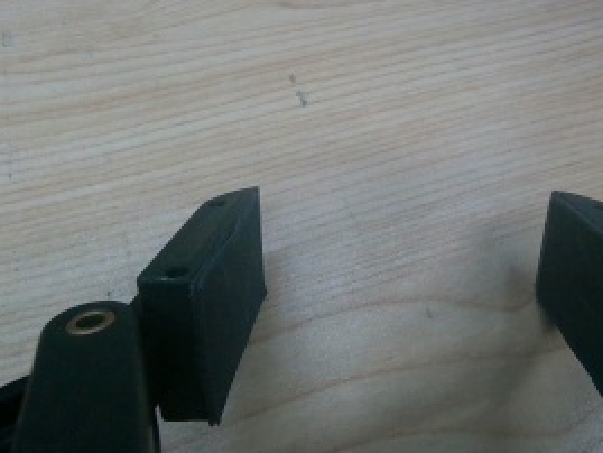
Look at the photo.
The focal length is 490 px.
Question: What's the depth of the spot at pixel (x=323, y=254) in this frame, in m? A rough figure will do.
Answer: It's about 0.11 m away.

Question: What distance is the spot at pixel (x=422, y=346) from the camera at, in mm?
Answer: Depth: 102 mm.

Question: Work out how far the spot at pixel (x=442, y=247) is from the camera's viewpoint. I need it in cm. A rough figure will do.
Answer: Roughly 11 cm.

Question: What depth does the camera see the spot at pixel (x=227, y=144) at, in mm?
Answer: 131 mm from the camera.

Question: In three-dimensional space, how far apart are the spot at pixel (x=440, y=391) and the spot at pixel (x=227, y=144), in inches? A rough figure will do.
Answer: I'd say 3 in.

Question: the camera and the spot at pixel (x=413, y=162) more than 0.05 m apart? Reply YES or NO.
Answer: YES

